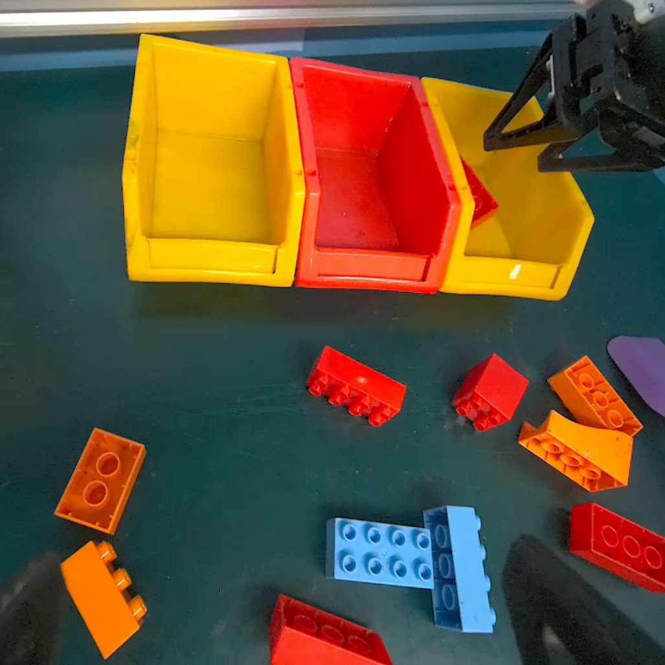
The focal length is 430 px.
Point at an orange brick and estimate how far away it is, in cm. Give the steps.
Pixel: (105, 474)
Endpoints: (74, 470), (130, 492)
Span in pixels = sqrt((130 - 74)^2 + (492 - 470)^2) = 60 px
Real span: about 3.6 cm
Depth = focal length * real span / span in pixels = 430 * 3.6 / 60 = 25.8 cm
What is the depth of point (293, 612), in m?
0.25
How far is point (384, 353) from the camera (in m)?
0.35
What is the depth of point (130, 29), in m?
0.36
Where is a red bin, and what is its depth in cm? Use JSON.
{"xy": [382, 210], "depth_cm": 40.8}
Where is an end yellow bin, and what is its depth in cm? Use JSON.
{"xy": [214, 188], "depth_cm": 37.9}
